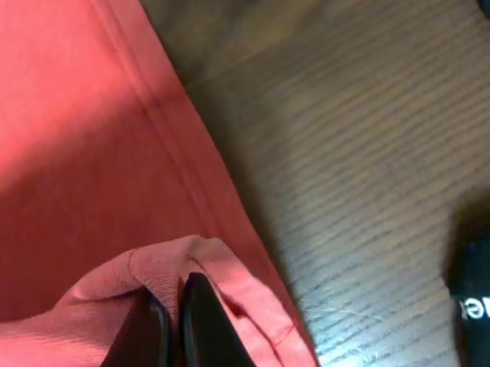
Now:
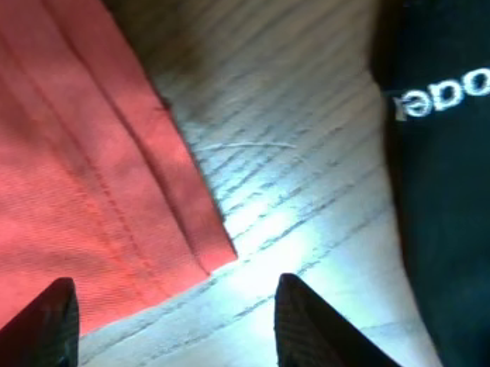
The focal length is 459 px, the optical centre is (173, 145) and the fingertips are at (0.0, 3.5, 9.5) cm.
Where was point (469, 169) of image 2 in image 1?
out of view
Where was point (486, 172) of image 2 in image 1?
out of view
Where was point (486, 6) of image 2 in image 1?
out of view
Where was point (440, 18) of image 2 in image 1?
[487, 257]
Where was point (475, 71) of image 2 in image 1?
out of view
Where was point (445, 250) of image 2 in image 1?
out of view
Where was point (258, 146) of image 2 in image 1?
[360, 316]
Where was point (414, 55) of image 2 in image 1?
[471, 276]
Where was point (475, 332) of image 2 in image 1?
out of view
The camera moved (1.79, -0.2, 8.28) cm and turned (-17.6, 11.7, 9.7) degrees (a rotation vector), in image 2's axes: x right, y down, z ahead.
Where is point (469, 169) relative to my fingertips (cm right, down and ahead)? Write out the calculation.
Same point in image 1: out of view, so can't triangulate
Depth by eye ≈ 11.8 cm
Right of the camera = (x - centre x) × depth / focal length = (469 - 173) × 11.8 / 459 = 7.6 cm
Down from the camera = (y - centre y) × depth / focal length = (169 - 145) × 11.8 / 459 = 0.6 cm
Offset = (right, down, depth) - fingertips = (7.6, 0.6, 11.8) - (0.0, 3.5, 9.5) = (7.6, -2.9, 2.3) cm
Between the fingers? no
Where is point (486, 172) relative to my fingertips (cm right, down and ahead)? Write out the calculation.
Same point in image 1: out of view, so can't triangulate
Depth by eye ≈ 11.7 cm
Right of the camera = (x - centre x) × depth / focal length = (486 - 173) × 11.7 / 459 = 8.0 cm
Down from the camera = (y - centre y) × depth / focal length = (172 - 145) × 11.7 / 459 = 0.7 cm
Offset = (right, down, depth) - fingertips = (8.0, 0.7, 11.7) - (0.0, 3.5, 9.5) = (8.0, -2.8, 2.2) cm
Between the fingers? no
